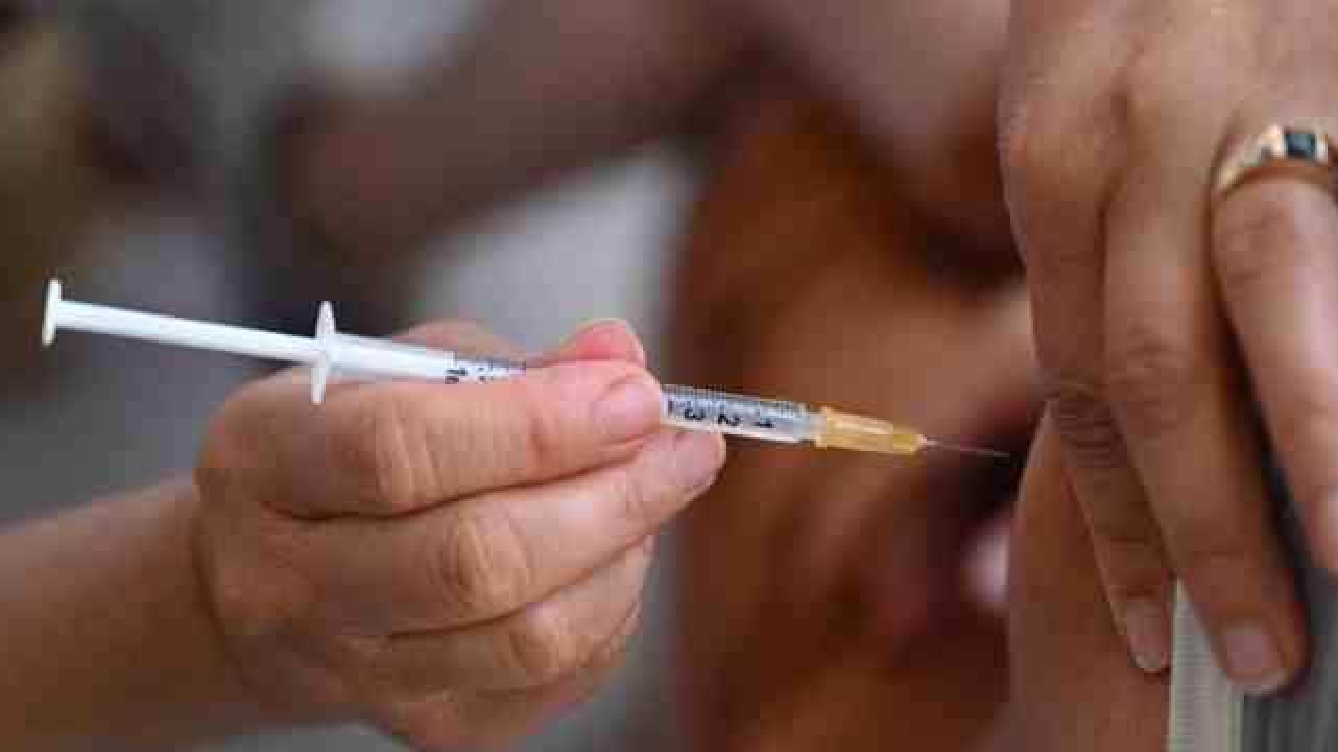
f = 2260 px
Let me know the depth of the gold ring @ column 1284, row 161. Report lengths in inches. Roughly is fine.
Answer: 14
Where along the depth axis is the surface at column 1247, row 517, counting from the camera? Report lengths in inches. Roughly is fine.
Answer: 14
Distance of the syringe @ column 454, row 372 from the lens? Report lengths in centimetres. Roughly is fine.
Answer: 42
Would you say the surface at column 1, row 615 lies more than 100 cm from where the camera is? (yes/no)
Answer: No.
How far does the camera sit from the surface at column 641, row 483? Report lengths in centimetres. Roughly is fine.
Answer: 40
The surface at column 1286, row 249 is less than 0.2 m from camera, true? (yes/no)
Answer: No.
